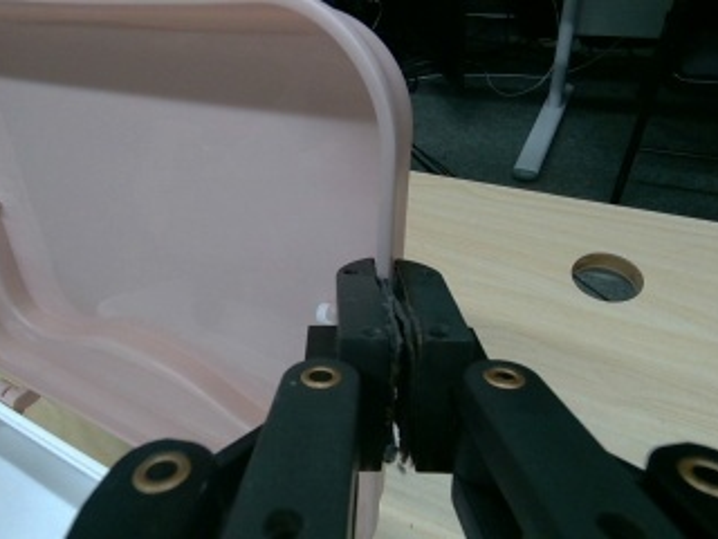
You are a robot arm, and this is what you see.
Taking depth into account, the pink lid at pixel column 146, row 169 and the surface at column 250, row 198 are 4.8cm apart.
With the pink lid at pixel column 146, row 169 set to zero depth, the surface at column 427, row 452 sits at -10.2cm.
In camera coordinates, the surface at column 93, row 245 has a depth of 20.8cm.
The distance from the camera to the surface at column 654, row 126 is 148.5cm.
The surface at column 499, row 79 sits 180.7cm from the camera.
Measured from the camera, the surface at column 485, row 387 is 7.0cm away.
